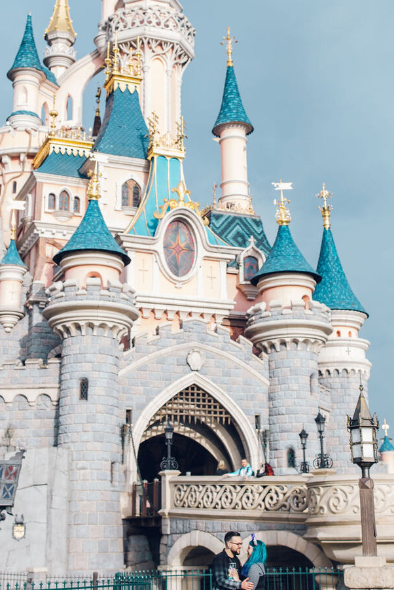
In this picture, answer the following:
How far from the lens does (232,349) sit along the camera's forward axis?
2848 centimetres

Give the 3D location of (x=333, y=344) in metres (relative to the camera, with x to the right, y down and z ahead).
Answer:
(5.16, 1.85, 33.21)

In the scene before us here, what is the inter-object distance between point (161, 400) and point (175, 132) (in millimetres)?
17031

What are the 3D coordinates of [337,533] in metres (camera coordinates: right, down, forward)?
(2.45, 4.15, 15.56)

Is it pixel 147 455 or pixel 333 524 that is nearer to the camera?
pixel 333 524

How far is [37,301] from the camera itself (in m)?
31.6

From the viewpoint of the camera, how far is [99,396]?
2520 cm

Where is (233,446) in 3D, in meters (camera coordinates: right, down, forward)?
(1.21, 4.93, 28.91)

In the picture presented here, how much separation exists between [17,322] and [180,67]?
55.7ft

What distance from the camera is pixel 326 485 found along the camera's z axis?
1584 centimetres

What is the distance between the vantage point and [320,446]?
2727 centimetres

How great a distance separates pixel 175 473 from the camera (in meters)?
23.6

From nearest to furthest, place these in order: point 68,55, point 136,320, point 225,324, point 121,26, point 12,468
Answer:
1. point 12,468
2. point 136,320
3. point 225,324
4. point 121,26
5. point 68,55

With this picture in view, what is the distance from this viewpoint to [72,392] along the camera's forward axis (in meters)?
25.3

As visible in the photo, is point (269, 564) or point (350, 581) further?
point (269, 564)

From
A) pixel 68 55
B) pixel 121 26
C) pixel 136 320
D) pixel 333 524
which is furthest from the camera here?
pixel 68 55

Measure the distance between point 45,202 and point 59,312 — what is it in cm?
1145

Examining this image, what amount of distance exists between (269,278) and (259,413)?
453cm

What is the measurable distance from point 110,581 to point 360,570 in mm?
13253

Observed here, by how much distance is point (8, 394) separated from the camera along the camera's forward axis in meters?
26.1

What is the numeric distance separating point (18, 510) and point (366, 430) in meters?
14.6

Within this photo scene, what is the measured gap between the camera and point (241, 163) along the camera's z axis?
41.6 meters
